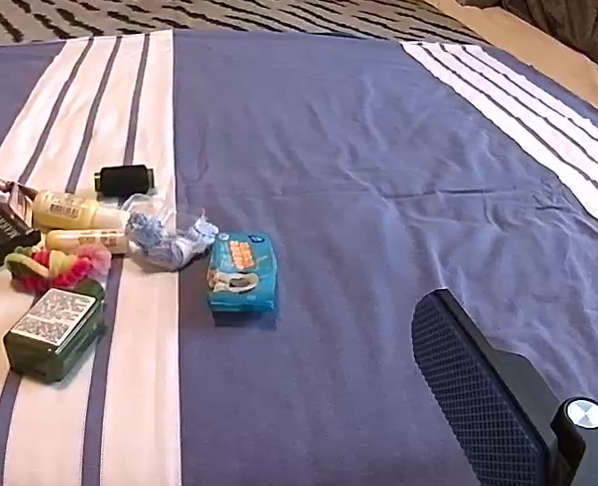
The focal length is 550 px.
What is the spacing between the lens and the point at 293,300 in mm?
386

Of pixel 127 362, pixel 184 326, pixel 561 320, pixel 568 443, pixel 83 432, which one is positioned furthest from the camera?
pixel 561 320

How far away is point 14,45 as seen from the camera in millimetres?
864

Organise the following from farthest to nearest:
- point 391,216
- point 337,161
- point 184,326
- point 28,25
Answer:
point 28,25
point 337,161
point 391,216
point 184,326

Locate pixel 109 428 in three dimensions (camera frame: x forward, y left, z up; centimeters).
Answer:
(28.1, 9.9, -10.6)

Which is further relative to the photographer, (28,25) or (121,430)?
(28,25)

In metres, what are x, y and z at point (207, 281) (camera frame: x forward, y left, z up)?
(0.374, 0.062, -0.027)

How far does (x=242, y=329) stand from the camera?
35.7cm

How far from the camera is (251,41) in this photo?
92.9 cm

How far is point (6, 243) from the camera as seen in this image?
14.85 inches

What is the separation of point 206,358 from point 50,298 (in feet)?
0.348

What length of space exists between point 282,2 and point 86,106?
82.6 cm

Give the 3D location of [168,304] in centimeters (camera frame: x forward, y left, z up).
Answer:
(37.1, 8.8, -4.3)

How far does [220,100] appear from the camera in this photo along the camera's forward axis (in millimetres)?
693

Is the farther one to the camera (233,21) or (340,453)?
(233,21)

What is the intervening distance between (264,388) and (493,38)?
116.9 cm

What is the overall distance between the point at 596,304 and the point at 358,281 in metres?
0.212

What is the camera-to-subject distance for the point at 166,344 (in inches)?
13.30

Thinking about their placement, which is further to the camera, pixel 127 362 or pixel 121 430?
pixel 127 362

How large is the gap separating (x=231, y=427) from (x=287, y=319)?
0.309 ft

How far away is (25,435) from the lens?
0.872 feet

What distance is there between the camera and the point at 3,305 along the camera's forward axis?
348 mm

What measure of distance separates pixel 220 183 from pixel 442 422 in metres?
0.311
